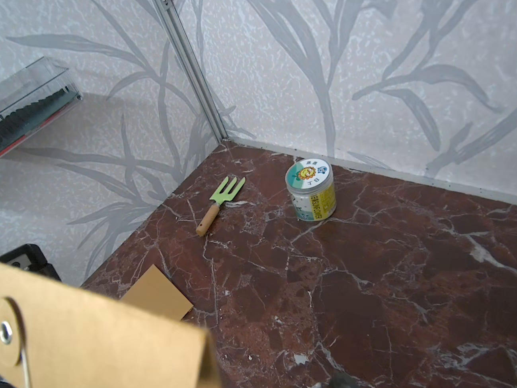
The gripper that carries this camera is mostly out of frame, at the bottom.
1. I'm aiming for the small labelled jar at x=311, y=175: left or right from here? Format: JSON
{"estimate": "right"}
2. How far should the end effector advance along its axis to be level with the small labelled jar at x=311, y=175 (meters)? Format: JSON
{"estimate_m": 0.420}
